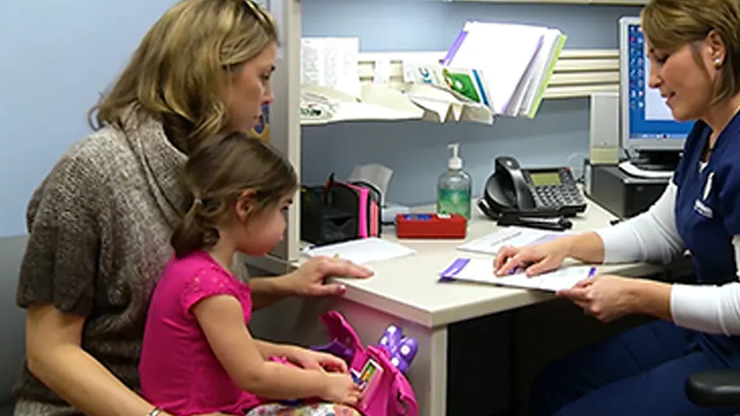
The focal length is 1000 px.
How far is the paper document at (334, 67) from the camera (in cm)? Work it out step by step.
Edges: (300, 68), (358, 68)
Physical size ~ 12.9 cm
Apparent size = 358 - 300 = 58 px
Distance from the camera = focal length * physical size / apparent size = 1000 * 12.9 / 58 = 222.4 cm
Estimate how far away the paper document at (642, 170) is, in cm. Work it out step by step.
Edges: (617, 165), (672, 176)
Physical size ~ 13.4 cm
Apparent size = sqrt((672 - 617)**2 + (176 - 165)**2) = 56 px
Distance from the camera = focal length * physical size / apparent size = 1000 * 13.4 / 56 = 239.3 cm
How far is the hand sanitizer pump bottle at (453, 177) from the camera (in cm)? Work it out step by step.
Edges: (456, 142), (454, 215)
Physical size ~ 16.5 cm
Apparent size = sqrt((456 - 454)**2 + (215 - 142)**2) = 73 px
Distance from the camera = focal length * physical size / apparent size = 1000 * 16.5 / 73 = 226.0 cm
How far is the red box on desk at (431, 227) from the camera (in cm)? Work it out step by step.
Edges: (395, 226), (467, 226)
Physical size ~ 15.3 cm
Apparent size = 467 - 395 = 72 px
Distance from the camera = focal length * physical size / apparent size = 1000 * 15.3 / 72 = 212.5 cm
